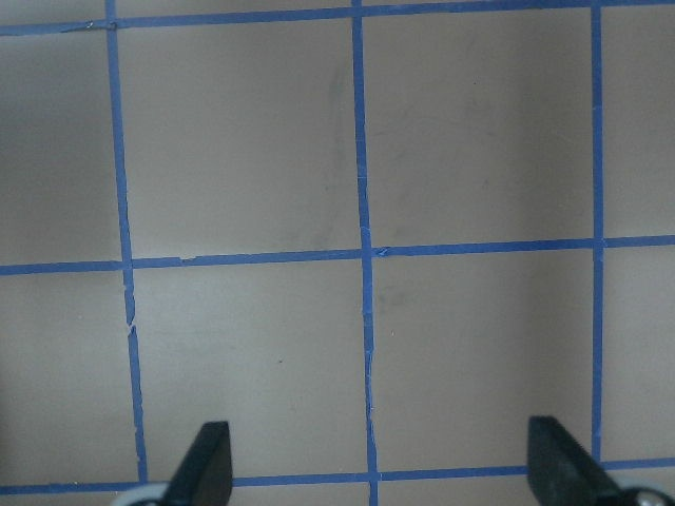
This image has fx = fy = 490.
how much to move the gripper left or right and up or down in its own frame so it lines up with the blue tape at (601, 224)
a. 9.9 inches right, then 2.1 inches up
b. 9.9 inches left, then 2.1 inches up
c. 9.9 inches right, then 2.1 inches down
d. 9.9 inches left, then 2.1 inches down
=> a. 9.9 inches right, then 2.1 inches up
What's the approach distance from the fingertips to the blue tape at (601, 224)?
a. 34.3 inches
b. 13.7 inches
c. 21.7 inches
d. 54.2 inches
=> b. 13.7 inches
